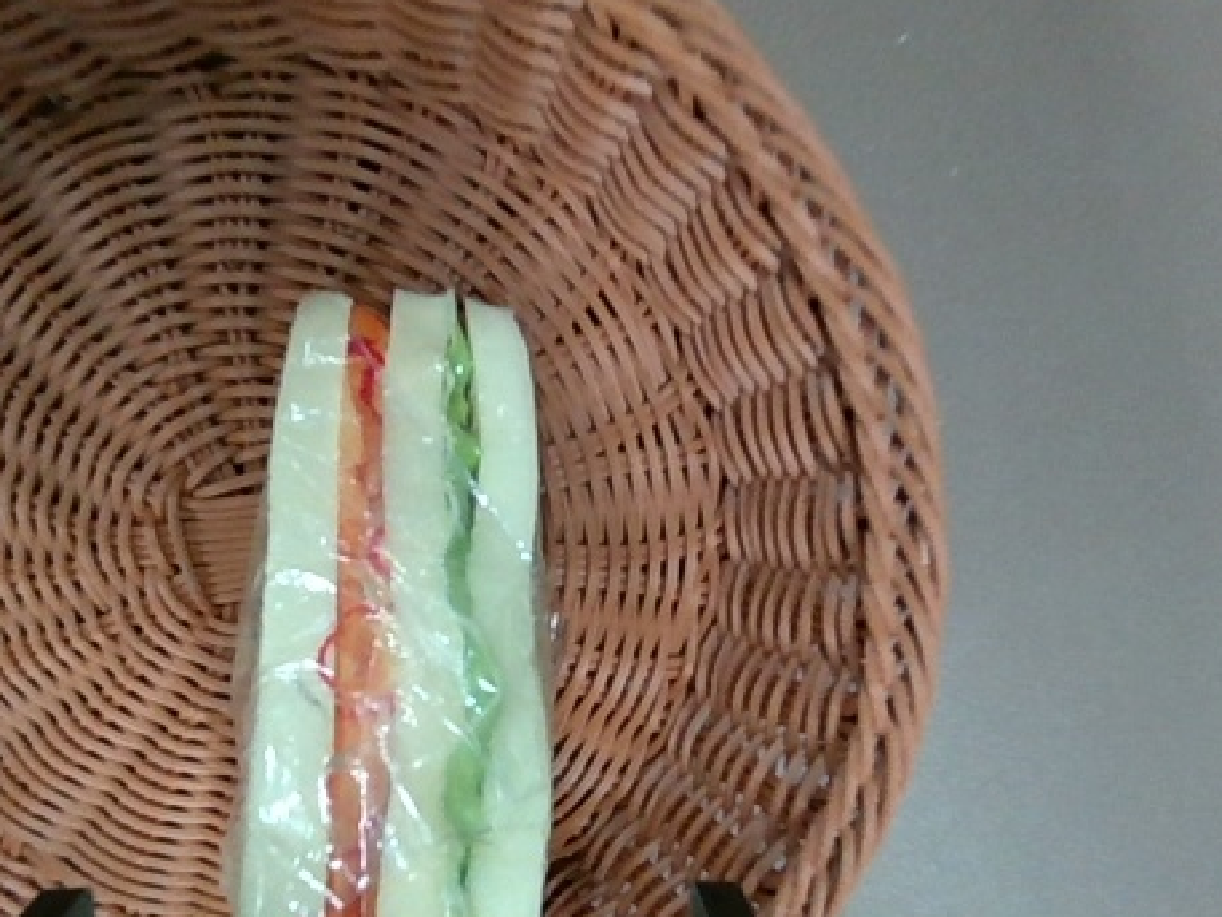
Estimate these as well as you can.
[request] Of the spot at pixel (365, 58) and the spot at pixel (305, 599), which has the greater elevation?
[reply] The spot at pixel (305, 599)
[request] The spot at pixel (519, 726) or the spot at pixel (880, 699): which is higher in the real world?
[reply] The spot at pixel (519, 726)
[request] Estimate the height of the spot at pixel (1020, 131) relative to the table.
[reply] Approx. 0.000 meters
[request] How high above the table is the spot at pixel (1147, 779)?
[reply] Approx. 0.000 meters
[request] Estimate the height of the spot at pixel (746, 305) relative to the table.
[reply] Approx. 0.037 meters
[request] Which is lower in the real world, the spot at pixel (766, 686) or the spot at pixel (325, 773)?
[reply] The spot at pixel (766, 686)
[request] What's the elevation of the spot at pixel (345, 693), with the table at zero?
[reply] Approx. 0.095 meters
